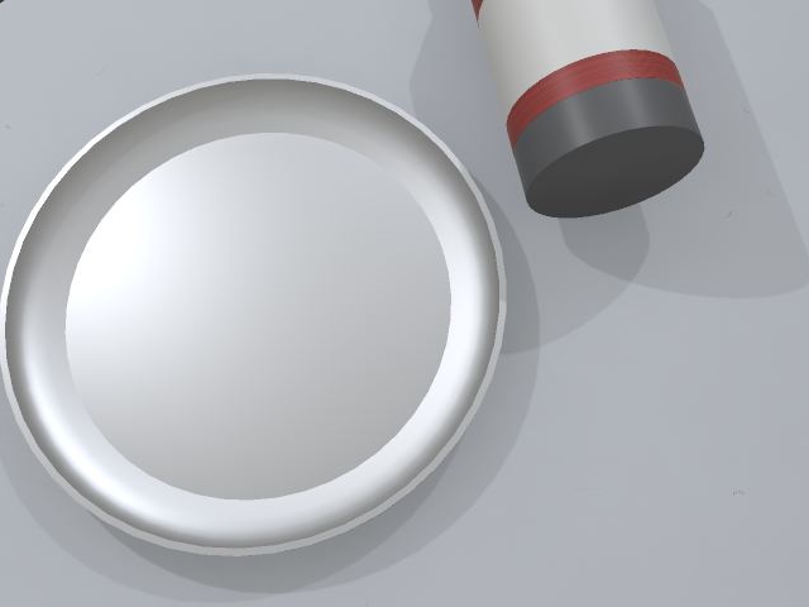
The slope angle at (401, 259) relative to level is 0°.
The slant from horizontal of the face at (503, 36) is 62°.
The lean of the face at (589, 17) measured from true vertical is 87°.
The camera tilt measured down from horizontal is 70°.
